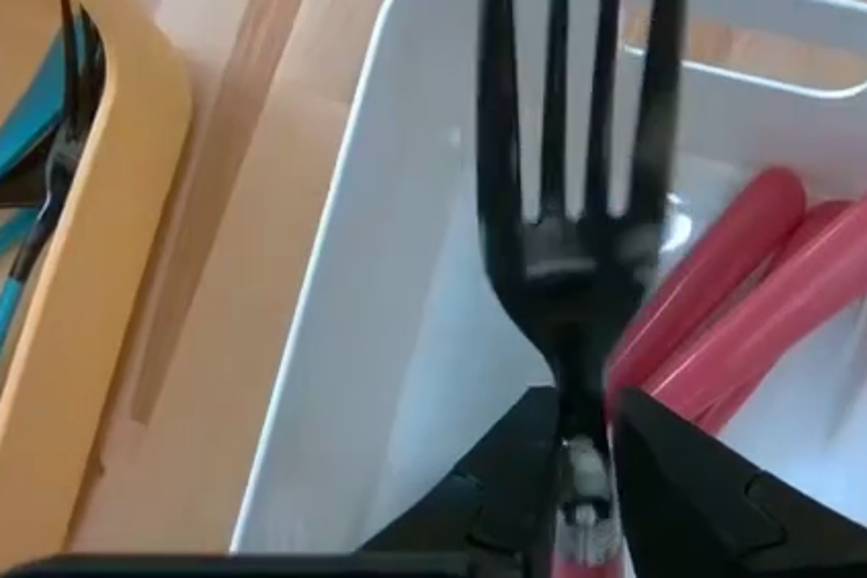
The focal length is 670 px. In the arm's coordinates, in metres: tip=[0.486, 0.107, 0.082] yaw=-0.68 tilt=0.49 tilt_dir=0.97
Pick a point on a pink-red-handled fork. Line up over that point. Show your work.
Pink-red-handled fork: at (574, 236)
Spot straight below the gripper: (592, 419)
Offset right in the image ≈ -0.003 m
Offset up in the image ≈ 0.029 m
Image right, in the arm's axes = (cos(yaw), sin(yaw)) = (cos(-0.68), sin(-0.68)) = (0.778, -0.629)
Image up, in the arm's axes = (-sin(yaw), cos(yaw)) = (0.629, 0.778)
Move = offset right · image right + offset up · image up = -0.003 · (0.778, -0.629) + 0.029 · (0.629, 0.778) = (0.016, 0.024) m
New position = tip + move = (0.486, 0.107) + (0.016, 0.024) = (0.502, 0.131) m
Length of the move = √(0.016² + 0.024²) = 0.029 m
Already lined up (within 0.02 m)? 0.029 ≥ 0.02, so no
